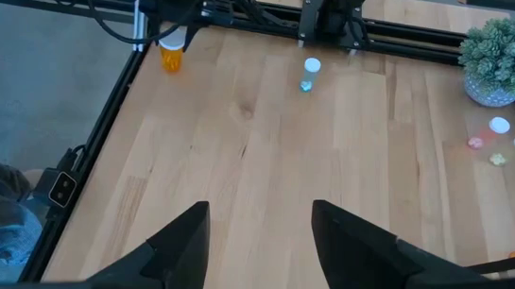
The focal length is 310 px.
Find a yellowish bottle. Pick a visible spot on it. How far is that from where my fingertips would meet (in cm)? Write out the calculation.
Where the fingertips would meet: pixel (267, 216), depth ≈ 10.9 cm
Yellowish bottle: pixel (172, 42), depth ≈ 52.7 cm
Forward = object depth - fingertip depth = 52.7 - 10.9 = 41.8 cm
Right of the fingertips ≈ -12.3 cm
Down from the fingertips ≈ -22.8 cm
Straight-line distance = sqrt(forward^2 + right^2 + down^2) = sqrt(41.8^2 + (-12.3)^2 + (-22.8)^2) = 49.2 cm
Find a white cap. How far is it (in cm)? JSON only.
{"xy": [499, 126], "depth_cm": 46.8}
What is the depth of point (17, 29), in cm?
176.4
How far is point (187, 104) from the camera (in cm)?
55.5
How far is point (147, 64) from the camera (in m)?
0.597
